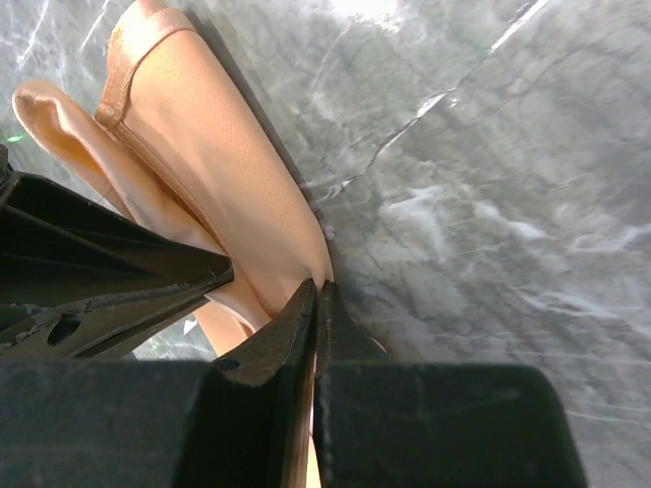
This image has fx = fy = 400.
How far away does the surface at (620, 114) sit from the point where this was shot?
approximately 3.2 inches
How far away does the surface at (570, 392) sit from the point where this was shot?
approximately 4.4 inches
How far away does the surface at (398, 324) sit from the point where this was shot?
approximately 5.5 inches
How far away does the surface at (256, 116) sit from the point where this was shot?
approximately 5.7 inches
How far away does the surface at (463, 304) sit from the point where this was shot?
approximately 4.8 inches
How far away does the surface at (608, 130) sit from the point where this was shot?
approximately 3.3 inches
